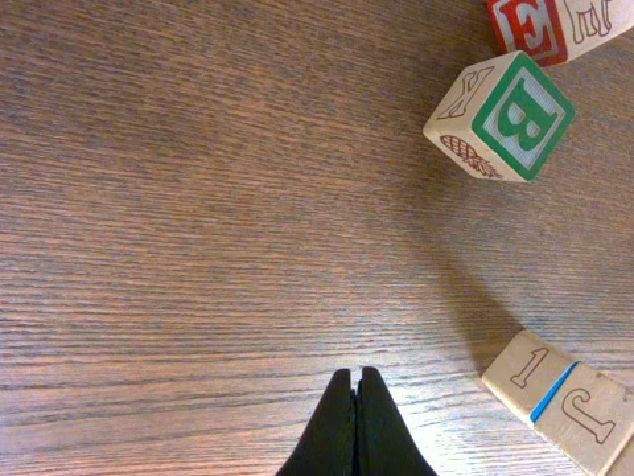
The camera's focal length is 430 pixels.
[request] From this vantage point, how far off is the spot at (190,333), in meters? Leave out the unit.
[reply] 0.147
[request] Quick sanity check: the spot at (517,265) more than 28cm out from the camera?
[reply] no
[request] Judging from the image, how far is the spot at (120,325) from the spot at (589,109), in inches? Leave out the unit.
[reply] 7.7
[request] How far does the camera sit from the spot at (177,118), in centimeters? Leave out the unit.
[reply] 13.4
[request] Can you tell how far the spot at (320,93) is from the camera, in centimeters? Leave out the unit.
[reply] 14.2
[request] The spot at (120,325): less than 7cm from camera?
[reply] no
